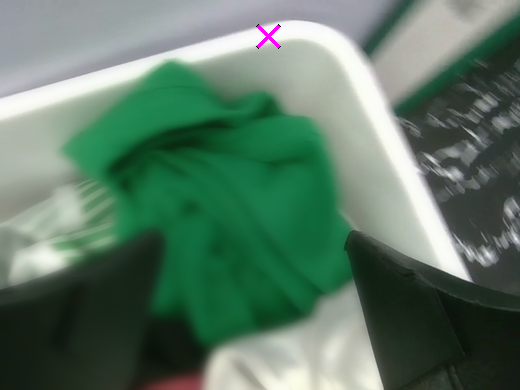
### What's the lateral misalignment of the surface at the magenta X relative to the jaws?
Probably 0.6 cm right.

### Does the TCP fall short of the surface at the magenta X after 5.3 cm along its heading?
yes

